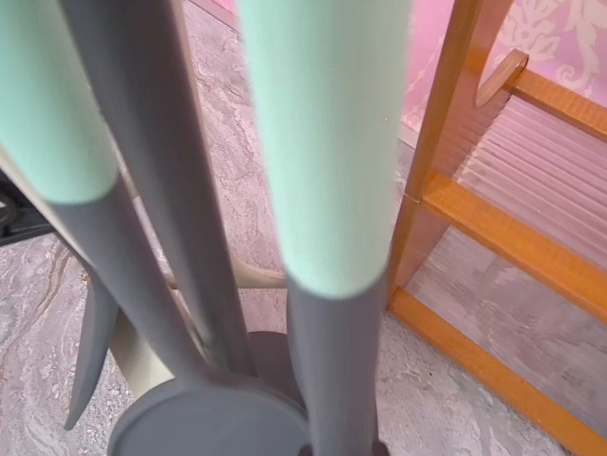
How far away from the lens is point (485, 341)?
36.1 centimetres

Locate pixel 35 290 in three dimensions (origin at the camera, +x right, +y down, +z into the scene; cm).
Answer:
(-22.5, 4.8, 39.1)

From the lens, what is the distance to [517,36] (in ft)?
1.186

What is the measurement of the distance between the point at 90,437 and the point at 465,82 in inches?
13.03

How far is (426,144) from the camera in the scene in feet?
0.704

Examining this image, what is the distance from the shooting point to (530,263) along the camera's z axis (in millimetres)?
220

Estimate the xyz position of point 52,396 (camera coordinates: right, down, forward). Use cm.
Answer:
(-18.5, 11.6, 34.4)

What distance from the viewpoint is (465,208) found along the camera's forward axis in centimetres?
23.5

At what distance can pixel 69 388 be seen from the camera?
346 mm

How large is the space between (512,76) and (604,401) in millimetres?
251

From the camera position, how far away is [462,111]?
214 mm

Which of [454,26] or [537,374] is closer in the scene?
[454,26]

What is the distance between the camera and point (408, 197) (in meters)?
0.247

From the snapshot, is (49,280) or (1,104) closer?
(1,104)

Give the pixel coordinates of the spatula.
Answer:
(337,377)

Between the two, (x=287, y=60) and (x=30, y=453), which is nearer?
(x=287, y=60)

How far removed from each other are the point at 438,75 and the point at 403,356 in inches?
9.28

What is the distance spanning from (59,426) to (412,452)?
10.12 inches
